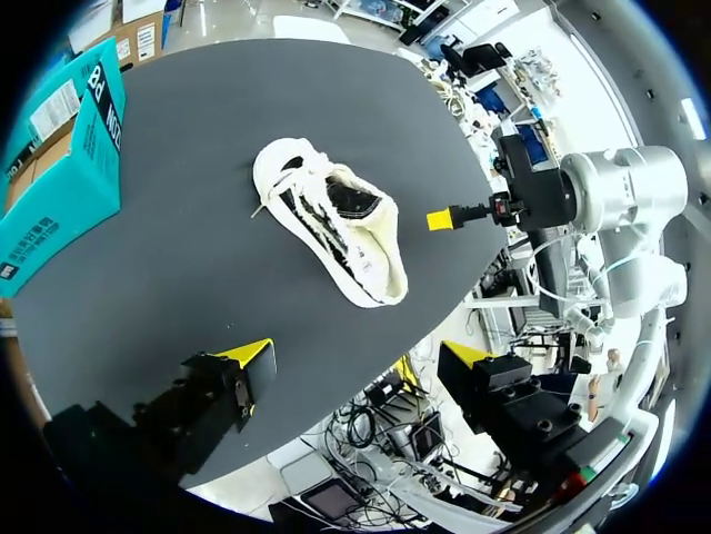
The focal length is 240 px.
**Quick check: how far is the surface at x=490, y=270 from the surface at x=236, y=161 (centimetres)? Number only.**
195.8

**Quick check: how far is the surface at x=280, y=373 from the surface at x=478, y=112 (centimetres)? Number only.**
153.3

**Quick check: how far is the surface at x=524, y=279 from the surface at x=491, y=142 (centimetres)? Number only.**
125.5

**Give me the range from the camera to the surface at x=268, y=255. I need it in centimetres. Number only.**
27.1

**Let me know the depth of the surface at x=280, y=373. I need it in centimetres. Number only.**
25.3

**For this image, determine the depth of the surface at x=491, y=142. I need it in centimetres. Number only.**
112.0

